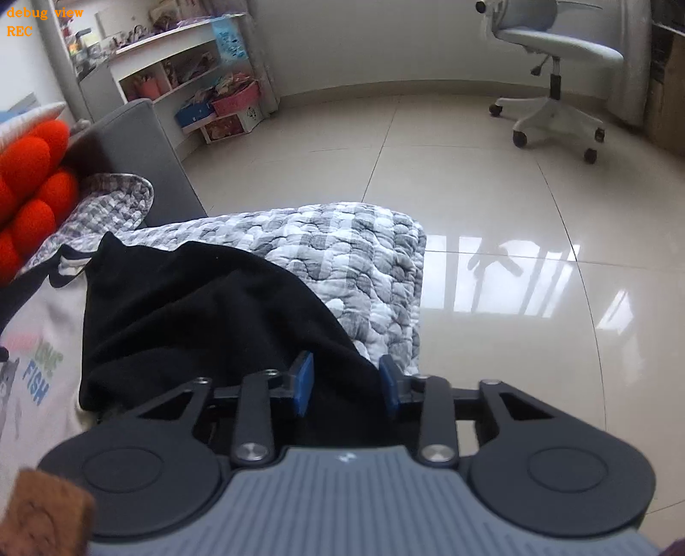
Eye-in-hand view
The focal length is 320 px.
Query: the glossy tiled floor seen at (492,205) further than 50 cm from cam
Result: Yes
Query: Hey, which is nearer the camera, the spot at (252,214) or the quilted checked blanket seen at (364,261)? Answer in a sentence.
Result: The quilted checked blanket seen at (364,261) is closer.
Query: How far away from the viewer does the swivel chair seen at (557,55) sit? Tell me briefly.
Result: 70.4 cm from the camera.
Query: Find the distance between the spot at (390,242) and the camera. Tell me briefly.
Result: 23.6 cm.
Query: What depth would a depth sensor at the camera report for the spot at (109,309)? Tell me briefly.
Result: Maybe 20.3 cm.
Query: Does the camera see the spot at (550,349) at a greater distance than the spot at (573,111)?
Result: No
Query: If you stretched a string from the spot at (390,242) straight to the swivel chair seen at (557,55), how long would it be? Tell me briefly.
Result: About 114.9 cm.
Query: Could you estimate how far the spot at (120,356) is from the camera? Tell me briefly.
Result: Maybe 16.1 cm.
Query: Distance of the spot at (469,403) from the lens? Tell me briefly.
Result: Maybe 8.1 cm.
